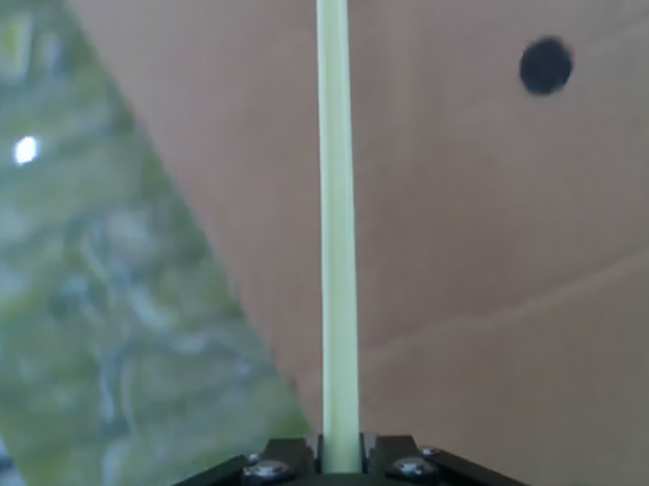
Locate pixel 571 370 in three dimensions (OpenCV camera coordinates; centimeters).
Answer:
(13.0, 6.7, 39.0)

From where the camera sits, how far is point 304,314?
1.334ft

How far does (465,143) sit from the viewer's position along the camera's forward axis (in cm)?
37.1

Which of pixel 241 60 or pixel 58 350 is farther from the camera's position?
pixel 58 350

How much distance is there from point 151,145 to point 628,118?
240 mm

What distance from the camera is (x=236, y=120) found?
38.6cm

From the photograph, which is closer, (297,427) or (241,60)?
(241,60)

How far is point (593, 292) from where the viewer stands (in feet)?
1.240

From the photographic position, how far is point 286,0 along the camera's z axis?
0.367m

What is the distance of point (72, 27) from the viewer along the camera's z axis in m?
0.388

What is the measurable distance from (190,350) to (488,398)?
0.549 feet

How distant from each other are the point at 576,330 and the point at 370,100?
6.27 inches

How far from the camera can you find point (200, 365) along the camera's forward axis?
1.397 feet

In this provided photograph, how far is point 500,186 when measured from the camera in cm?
37.2

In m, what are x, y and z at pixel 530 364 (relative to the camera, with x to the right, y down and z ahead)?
(0.109, 0.064, 0.392)

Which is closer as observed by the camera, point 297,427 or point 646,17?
point 646,17

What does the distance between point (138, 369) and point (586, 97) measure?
0.926 ft
